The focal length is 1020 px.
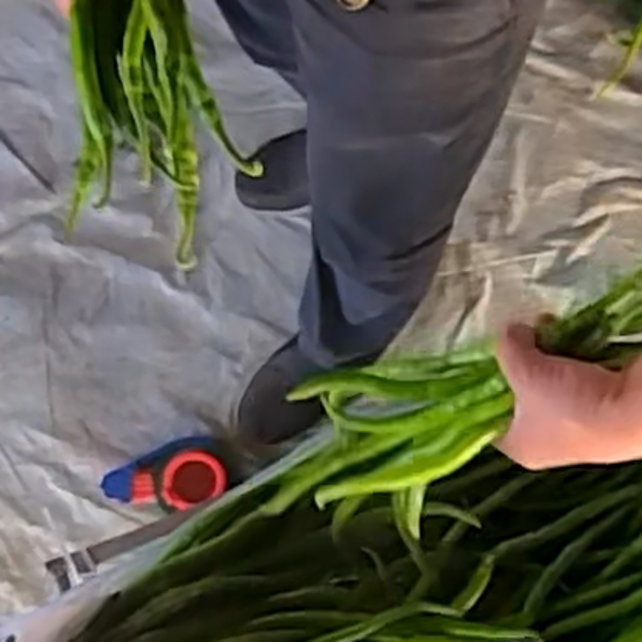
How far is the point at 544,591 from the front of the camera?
0.78 meters

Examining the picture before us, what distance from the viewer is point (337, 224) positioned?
87.9cm

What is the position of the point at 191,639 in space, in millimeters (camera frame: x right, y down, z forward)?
(-97, 241, 759)

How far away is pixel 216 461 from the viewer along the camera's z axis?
122.7 cm

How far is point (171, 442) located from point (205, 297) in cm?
19.3

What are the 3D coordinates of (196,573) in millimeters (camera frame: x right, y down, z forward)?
(-96, 196, 783)

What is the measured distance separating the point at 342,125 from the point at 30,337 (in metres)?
0.69

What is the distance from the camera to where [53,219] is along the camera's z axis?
1.31 metres

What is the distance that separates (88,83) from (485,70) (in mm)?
282

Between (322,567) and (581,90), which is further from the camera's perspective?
(581,90)

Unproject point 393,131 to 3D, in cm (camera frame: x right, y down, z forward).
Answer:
(5.0, -13.0, 71.6)

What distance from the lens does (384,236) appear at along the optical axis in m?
0.87

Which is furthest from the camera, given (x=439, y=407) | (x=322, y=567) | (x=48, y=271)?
(x=48, y=271)

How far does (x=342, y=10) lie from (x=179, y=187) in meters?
0.18

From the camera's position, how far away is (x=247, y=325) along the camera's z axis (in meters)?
1.31

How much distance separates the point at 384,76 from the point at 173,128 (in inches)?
6.81

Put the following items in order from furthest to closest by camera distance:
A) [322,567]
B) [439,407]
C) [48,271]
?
[48,271] > [322,567] > [439,407]

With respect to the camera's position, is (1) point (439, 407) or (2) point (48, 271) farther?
(2) point (48, 271)

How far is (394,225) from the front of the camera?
85.4 cm

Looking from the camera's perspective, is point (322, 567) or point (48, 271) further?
point (48, 271)

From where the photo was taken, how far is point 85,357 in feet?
4.24

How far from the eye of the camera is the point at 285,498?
70.6cm

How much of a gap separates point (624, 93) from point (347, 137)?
2.340 feet
